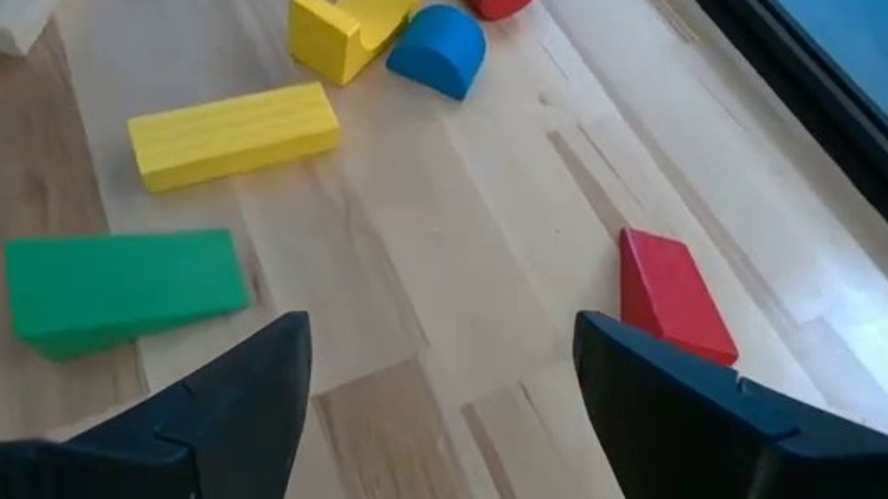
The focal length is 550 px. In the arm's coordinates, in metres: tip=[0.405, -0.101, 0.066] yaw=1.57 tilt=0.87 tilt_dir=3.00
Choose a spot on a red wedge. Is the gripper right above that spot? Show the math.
Red wedge: at (675, 295)
Where the gripper would land: (393, 410)
Gap right in the image ≈ 0.100 m
Gap up in the image ≈ 0.041 m
Image right, in the arm's axes = (cos(yaw), sin(yaw)) = (cos(1.57), sin(1.57)) = (0.001, 1.000)
Image up, in the arm's axes = (-sin(yaw), cos(yaw)) = (-1.000, 0.001)
Move = gap right · image right + gap up · image up = 0.100 · (0.001, 1.000) + 0.041 · (-1.000, 0.001) = (-0.041, 0.100) m
Goal = tip + move = (0.405, -0.101) + (-0.041, 0.100) = (0.364, -0.001) m
Distance to move = √((-0.041)² + 0.100²) = 0.108 m
Lined up (within 0.02 m)? 0.108 ≥ 0.02, so no
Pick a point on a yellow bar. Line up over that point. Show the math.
Yellow bar: at (233, 133)
Where the gripper would land: (393, 410)
Gap right in the image ≈ -0.061 m
Gap up in the image ≈ 0.090 m
Image right, in the arm's axes = (cos(yaw), sin(yaw)) = (cos(1.57), sin(1.57)) = (0.001, 1.000)
Image up, in the arm's axes = (-sin(yaw), cos(yaw)) = (-1.000, 0.001)
Move = gap right · image right + gap up · image up = -0.061 · (0.001, 1.000) + 0.090 · (-1.000, 0.001) = (-0.090, -0.061) m
Goal = tip + move = (0.405, -0.101) + (-0.090, -0.061) = (0.315, -0.162) m
Distance to move = √((-0.090)² + (-0.061)²) = 0.109 m
Lined up before the move (within 0.02 m)? 0.109 ≥ 0.02, so no
